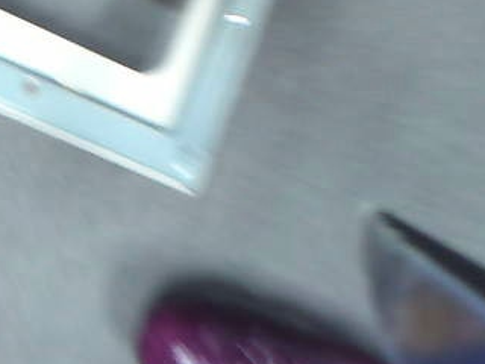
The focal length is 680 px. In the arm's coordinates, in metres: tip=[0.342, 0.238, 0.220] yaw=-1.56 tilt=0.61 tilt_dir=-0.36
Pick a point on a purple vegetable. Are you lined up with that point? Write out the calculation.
Purple vegetable: pixel (200, 348)
Going straight down, the gripper lands at: (50, 221)
Offset right in the image ≈ 0.065 m
Offset up in the image ≈ -0.054 m
Image right, in the arm's axes = (cos(yaw), sin(yaw)) = (cos(-1.56), sin(-1.56)) = (0.011, -1.000)
Image up, in the arm's axes = (-sin(yaw), cos(yaw)) = (1.000, 0.011)
Move = offset right × image right + offset up × image up = 0.065 × (0.011, -1.000) + (-0.054) × (1.000, 0.011) = (-0.053, -0.066) m
Target = tip + move = (0.342, 0.238) + (-0.053, -0.066) = (0.289, 0.172) m
Distance to move = √((-0.053)² + (-0.066)²) = 0.085 m
Lined up (within 0.02 m)? 0.085 ≥ 0.02, so no
